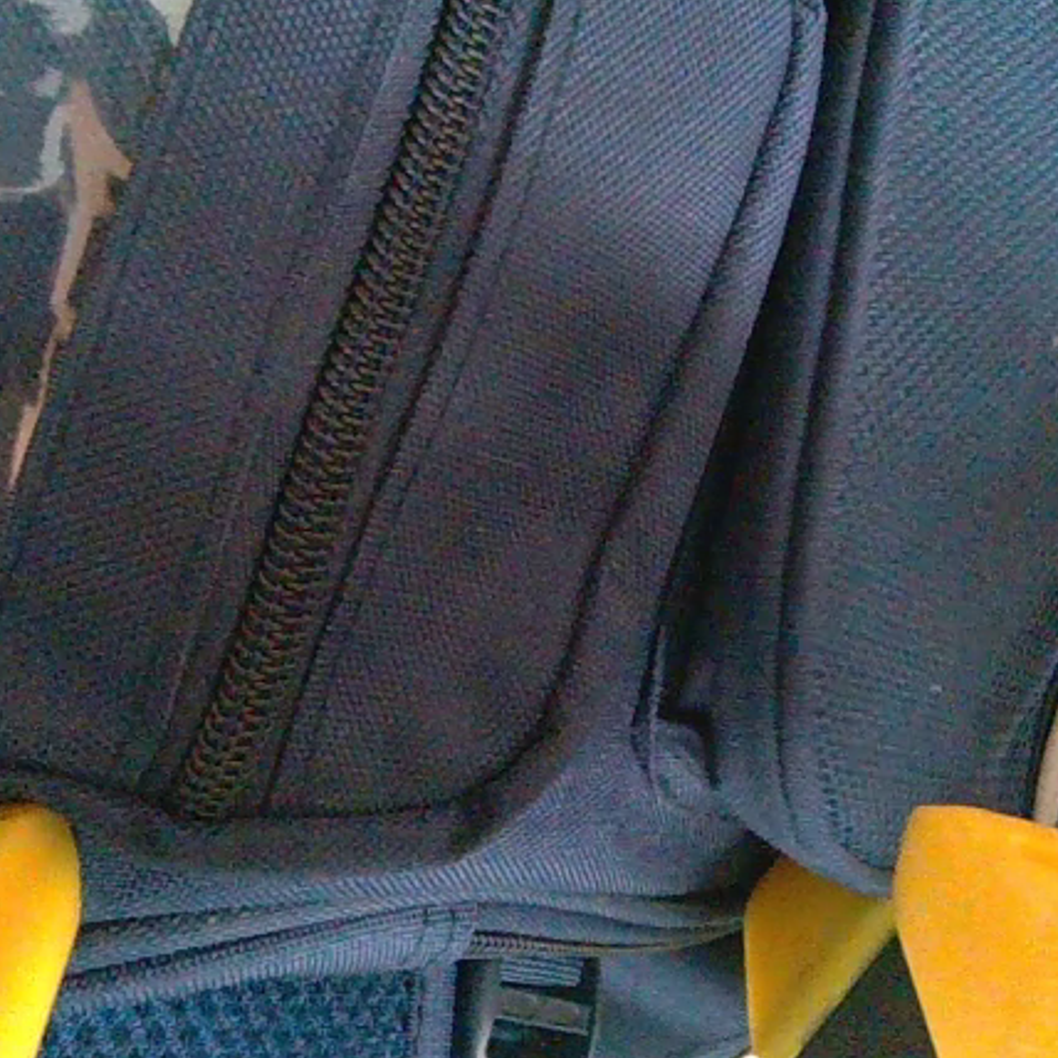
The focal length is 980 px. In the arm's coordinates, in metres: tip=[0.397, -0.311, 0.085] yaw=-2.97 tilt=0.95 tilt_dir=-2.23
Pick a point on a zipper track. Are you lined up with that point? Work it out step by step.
Zipper track: pixel (221, 774)
Where the gripper would land if lowered vertically: (378, 829)
Offset right in the picture ~ -0.017 m
Offset up in the picture ~ 0.007 m
Picture right, in the arm's axes = (cos(yaw), sin(yaw)) = (cos(-2.97), sin(-2.97)) = (-0.985, -0.171)
Picture up, in the arm's axes = (-sin(yaw), cos(yaw)) = (0.171, -0.985)
Move = offset right * picture right + offset up * picture up = -0.017 * (-0.985, -0.171) + 0.007 * (0.171, -0.985) = (0.018, -0.004) m
Goal = tip + move = (0.397, -0.311) + (0.018, -0.004) = (0.415, -0.315) m
Length of the move = sqrt(0.018**2 + (-0.004)**2) = 0.018 m
Lined up (within 0.02 m)? 0.018 < 0.02, so yes
